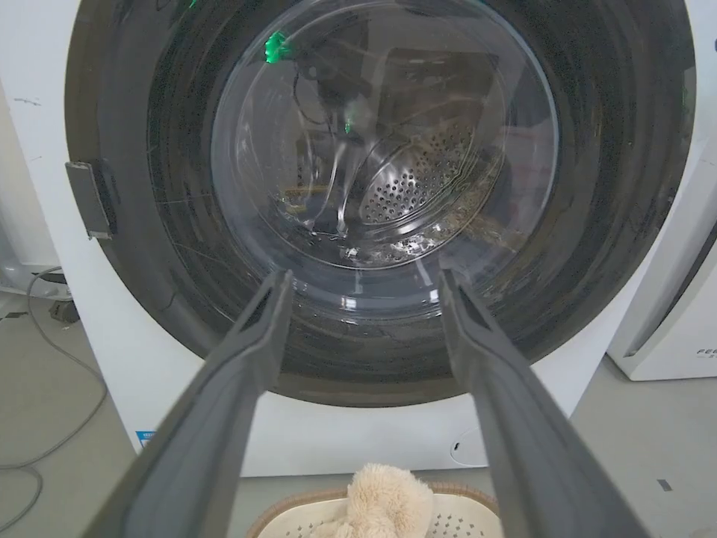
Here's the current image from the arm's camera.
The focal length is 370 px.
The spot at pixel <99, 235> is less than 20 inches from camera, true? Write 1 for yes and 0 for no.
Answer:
1
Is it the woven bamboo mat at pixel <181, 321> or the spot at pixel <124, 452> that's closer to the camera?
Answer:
I can't answer that: there isn't a woven bamboo mat in the photo.
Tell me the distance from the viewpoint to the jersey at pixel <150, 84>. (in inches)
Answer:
No jersey in view, so I can't say.
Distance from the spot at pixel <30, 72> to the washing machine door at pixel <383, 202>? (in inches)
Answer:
12 inches
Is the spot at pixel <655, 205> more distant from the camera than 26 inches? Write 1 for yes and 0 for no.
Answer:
0
